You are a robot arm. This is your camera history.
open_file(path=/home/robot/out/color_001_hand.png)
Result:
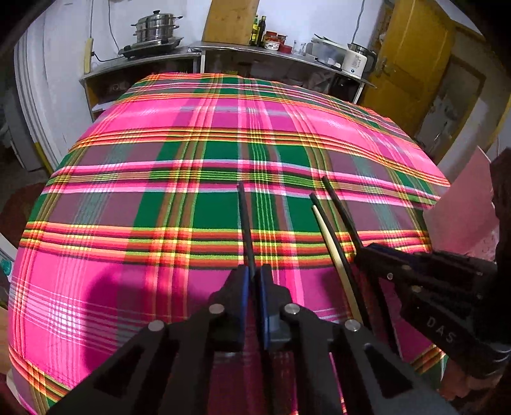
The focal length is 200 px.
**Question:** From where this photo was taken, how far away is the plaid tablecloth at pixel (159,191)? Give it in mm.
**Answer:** 152 millimeters

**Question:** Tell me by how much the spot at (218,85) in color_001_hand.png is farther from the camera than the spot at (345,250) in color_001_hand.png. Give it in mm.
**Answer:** 177 millimeters

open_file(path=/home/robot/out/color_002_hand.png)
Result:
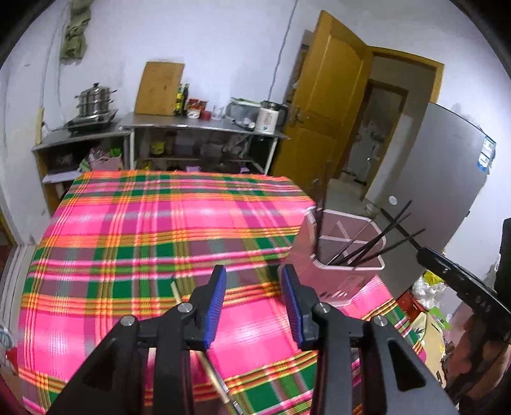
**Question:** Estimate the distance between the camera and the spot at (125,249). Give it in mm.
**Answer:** 299 millimeters

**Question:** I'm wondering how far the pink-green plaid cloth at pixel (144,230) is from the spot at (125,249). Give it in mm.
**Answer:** 59 millimeters

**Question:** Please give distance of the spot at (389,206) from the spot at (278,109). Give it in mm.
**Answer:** 981 millimeters

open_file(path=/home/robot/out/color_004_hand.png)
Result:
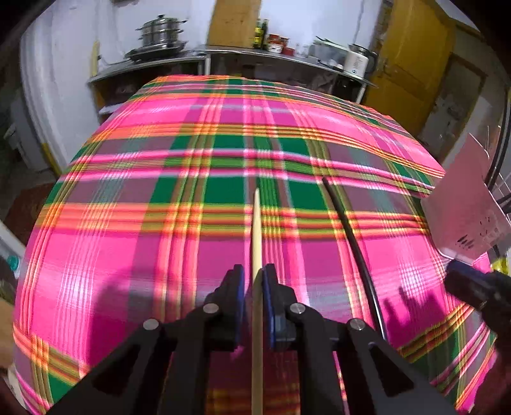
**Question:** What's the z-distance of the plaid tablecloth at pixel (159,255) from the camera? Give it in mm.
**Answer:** 126 millimeters

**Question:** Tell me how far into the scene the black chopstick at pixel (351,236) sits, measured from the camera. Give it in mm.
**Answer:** 155 millimeters

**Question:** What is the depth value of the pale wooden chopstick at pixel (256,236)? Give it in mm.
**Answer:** 142 millimeters

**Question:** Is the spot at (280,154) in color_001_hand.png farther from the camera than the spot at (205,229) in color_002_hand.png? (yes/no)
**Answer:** no

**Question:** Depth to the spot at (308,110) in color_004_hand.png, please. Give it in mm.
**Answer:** 297 millimeters

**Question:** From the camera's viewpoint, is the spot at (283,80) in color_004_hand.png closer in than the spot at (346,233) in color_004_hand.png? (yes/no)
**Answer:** no

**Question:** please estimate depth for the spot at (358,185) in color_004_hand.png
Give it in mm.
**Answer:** 199 millimeters

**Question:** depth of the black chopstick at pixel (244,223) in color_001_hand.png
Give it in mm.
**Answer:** 148 millimeters

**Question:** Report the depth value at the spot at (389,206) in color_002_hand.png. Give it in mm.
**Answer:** 970 millimeters

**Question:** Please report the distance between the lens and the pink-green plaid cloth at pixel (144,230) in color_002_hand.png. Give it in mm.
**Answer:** 346 millimeters

